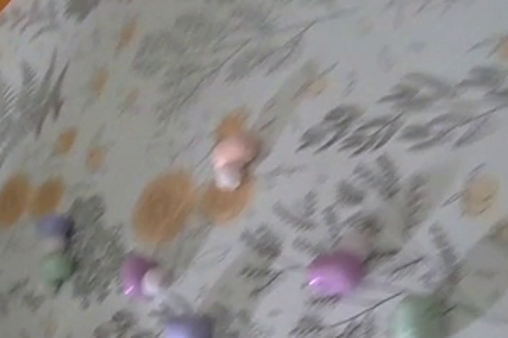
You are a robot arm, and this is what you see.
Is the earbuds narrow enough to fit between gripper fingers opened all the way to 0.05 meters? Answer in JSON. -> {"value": true}
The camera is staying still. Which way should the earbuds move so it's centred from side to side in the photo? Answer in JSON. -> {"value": "left"}
